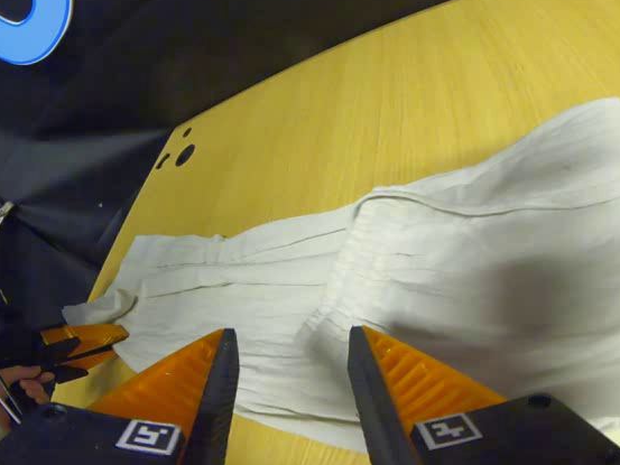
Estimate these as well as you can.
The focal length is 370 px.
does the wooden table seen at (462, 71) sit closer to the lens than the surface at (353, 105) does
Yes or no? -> Yes
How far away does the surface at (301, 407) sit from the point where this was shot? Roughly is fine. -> About 221mm
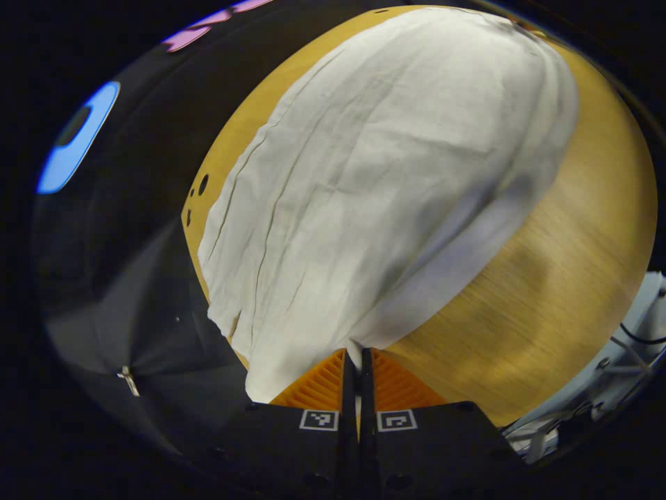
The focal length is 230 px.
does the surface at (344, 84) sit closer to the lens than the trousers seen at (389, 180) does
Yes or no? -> No
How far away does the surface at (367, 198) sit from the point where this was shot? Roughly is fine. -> About 155mm
